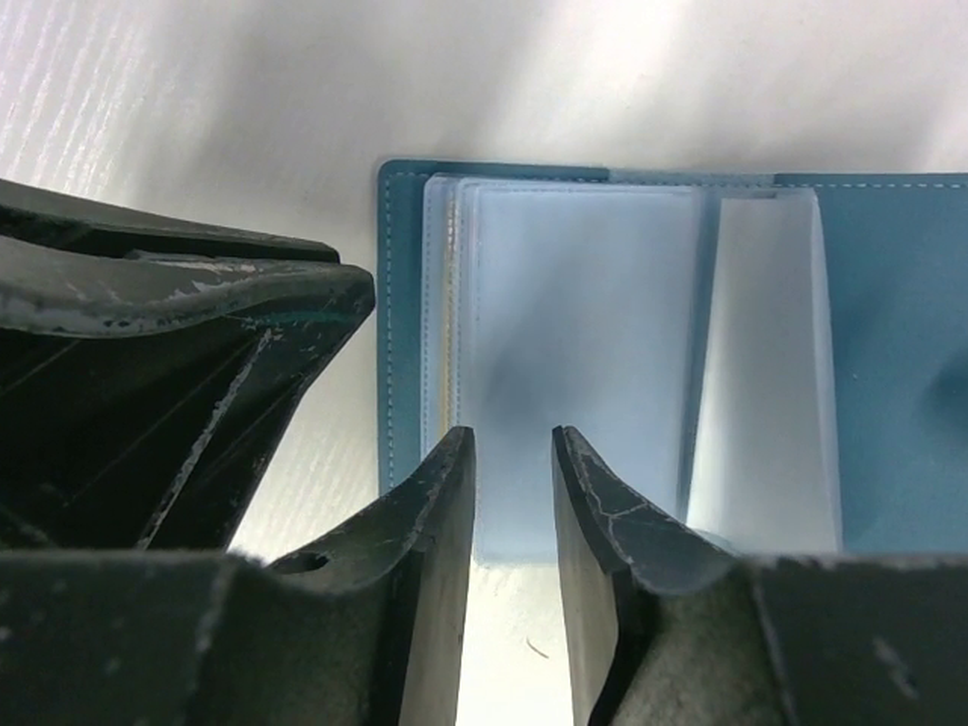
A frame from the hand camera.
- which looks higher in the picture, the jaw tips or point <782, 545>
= the jaw tips
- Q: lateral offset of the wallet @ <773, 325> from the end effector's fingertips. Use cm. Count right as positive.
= 6.0
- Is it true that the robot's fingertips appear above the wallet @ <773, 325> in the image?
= no
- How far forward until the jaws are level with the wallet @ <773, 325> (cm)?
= 2.0
